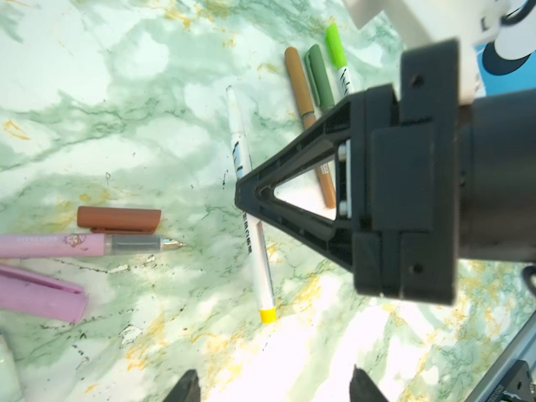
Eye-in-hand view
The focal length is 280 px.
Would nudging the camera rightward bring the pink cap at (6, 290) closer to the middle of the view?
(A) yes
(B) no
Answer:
B
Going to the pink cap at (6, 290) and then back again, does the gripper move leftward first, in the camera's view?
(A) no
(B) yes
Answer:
B
